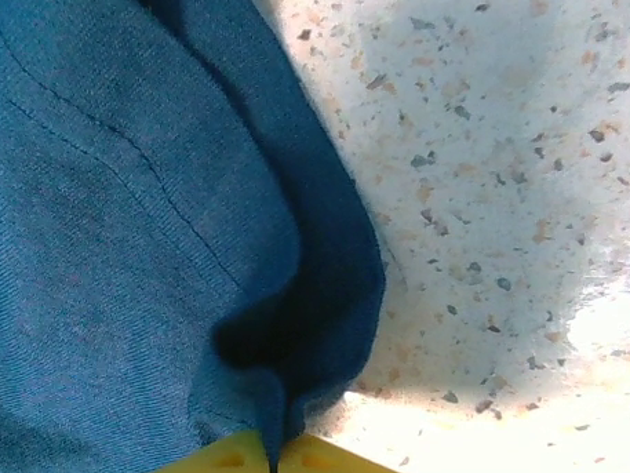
the dark ridge at column 334, row 254 depth value (mm):
93
depth reading for the spot at column 342, row 224 (mm):
92
the spot at column 390, row 43 z-depth (mm):
83
lens-to-spot at column 480, row 261 distance (mm):
91
distance the spot at column 46, row 138 to the spot at column 378, row 363 (mm):
72
the spot at column 378, row 363 depth (mm):
100
depth at the spot at column 105, row 48 (mm):
85
